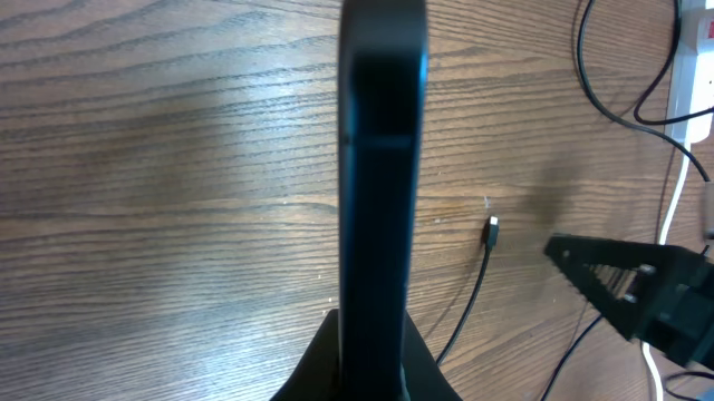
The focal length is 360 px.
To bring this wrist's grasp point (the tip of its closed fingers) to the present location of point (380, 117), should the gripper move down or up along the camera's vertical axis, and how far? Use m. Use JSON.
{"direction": "up", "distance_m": 0.044}

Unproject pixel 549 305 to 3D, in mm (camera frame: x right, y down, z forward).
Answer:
(222, 121, 418)

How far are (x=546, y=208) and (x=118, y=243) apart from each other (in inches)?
15.01

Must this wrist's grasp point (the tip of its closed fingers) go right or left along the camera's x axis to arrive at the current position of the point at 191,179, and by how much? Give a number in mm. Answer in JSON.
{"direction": "left", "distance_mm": 103}

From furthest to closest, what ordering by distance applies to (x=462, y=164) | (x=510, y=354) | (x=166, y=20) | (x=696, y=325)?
(x=510, y=354) > (x=462, y=164) > (x=696, y=325) > (x=166, y=20)

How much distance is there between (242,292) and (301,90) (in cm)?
14.6

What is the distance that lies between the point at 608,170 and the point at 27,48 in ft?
1.71

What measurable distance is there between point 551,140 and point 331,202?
0.24 m

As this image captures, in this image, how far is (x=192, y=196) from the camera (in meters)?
0.23

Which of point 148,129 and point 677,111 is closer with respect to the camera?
point 148,129

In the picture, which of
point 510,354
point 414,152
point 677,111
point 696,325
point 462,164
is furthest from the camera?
point 677,111

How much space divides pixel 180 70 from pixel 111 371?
0.628 feet

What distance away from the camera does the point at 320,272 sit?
10.95 inches

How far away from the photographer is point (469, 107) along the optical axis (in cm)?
31.2

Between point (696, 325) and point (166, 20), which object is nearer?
point (166, 20)

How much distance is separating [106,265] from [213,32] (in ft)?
0.50

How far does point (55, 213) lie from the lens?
19.8 centimetres

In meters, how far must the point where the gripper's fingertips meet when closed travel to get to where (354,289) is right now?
0.05

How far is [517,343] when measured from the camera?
404mm

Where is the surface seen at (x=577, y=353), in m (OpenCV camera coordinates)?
(0.283, 0.197, 0.464)

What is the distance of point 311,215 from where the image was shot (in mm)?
266

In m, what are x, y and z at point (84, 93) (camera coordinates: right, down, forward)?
(-0.148, -0.059, 0.194)

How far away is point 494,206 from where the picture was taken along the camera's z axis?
0.35m

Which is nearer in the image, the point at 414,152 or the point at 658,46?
the point at 414,152

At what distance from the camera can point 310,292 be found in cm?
27.8

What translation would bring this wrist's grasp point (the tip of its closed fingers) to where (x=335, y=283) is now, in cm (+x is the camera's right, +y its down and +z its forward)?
(-1.7, 3.1, 19.0)

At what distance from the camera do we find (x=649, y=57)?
1.366ft
